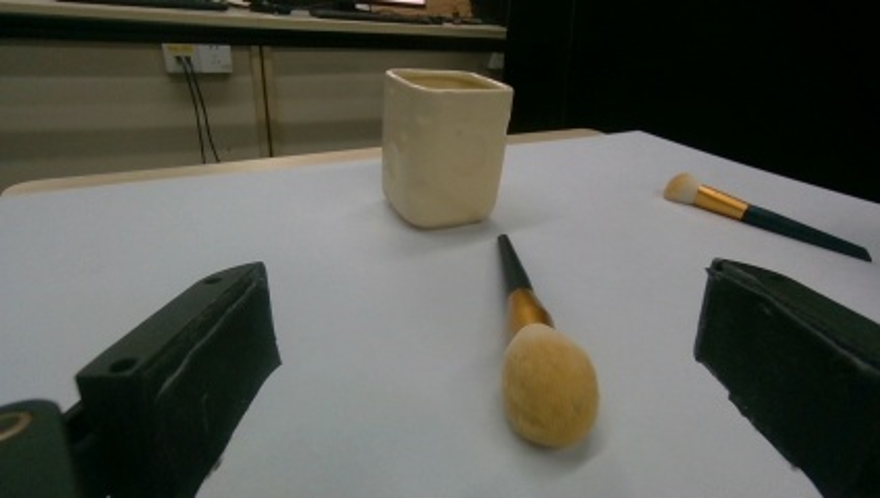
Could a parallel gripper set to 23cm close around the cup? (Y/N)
Y

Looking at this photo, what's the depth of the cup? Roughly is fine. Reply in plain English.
32cm or so.

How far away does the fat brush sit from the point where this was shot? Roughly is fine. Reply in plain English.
It's 18cm away.

